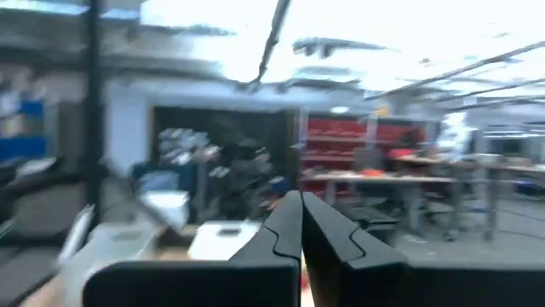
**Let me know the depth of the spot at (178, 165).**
Seen from the camera, the spot at (178, 165) lies at a depth of 2.786 m.

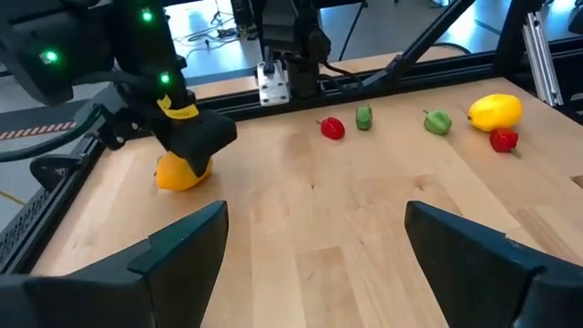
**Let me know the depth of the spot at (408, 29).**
Seen from the camera, the spot at (408, 29) lies at a depth of 2.902 m.

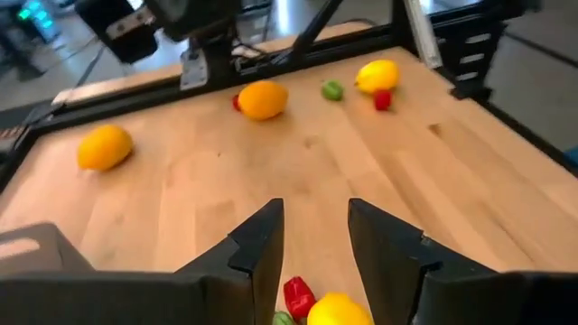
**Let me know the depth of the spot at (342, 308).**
Seen from the camera, the spot at (342, 308) lies at a depth of 0.214 m.

